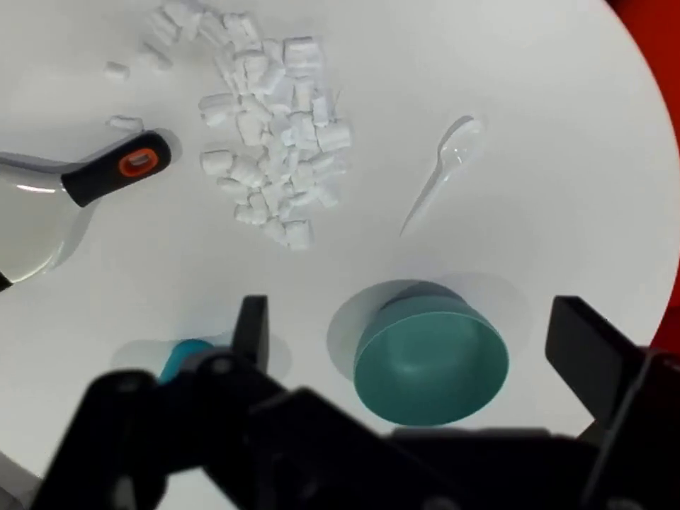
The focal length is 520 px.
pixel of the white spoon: (445, 161)
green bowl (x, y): (432, 368)
